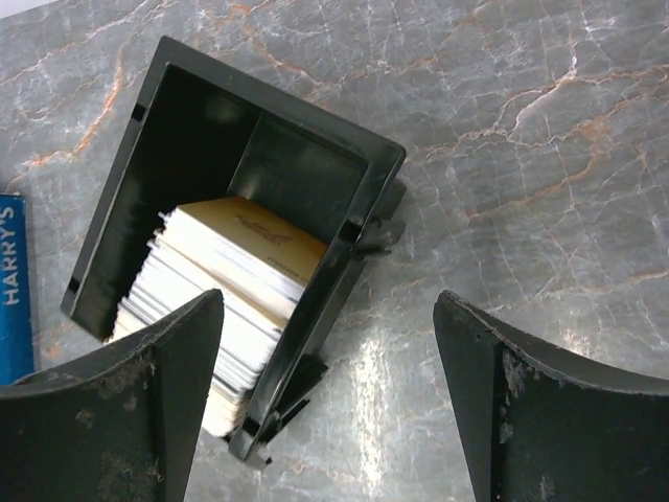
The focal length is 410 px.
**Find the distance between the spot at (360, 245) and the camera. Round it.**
15 cm

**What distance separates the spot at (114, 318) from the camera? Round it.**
22 cm

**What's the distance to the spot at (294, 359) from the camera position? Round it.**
16 cm

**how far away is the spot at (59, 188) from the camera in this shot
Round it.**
31 cm

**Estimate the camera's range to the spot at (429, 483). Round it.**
22 cm

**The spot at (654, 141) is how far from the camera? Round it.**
18 cm

